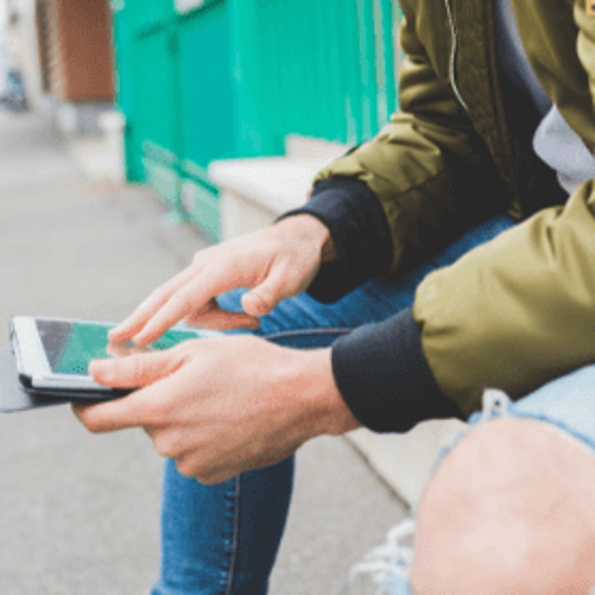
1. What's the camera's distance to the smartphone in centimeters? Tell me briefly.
It's 92.5 centimetres away.
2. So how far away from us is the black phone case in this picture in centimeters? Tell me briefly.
Close to 85.4 centimetres.
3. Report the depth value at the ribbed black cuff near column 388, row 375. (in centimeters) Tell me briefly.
Somewhere near 81.0 centimetres.
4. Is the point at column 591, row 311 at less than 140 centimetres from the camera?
yes
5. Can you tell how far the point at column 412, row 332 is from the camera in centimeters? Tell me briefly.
The depth is 81.2 centimetres.
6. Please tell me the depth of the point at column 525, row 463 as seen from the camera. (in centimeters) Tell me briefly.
Estimated at 70.1 centimetres.
